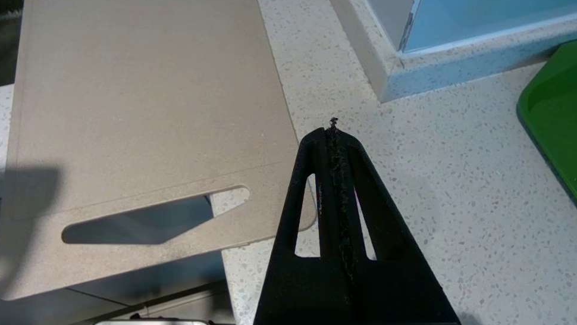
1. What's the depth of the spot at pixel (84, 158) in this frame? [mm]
348mm
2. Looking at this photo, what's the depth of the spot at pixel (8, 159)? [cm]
35.3cm
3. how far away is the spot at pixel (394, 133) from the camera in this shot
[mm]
355mm
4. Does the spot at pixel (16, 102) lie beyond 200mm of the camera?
yep
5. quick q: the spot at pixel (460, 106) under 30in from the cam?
yep
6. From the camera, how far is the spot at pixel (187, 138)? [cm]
35.3cm
